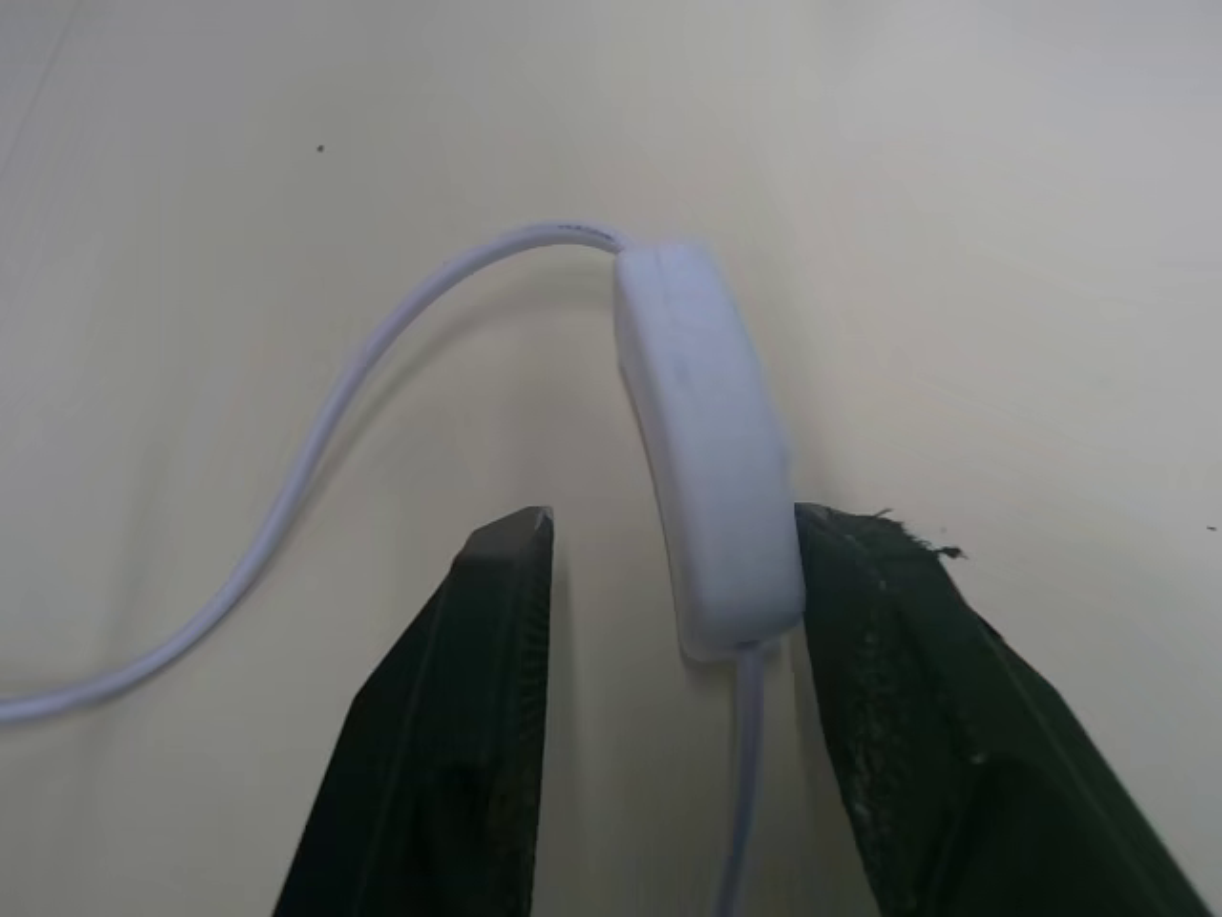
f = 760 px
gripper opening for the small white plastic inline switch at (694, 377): 0.017 meters
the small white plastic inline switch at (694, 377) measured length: 0.053 meters
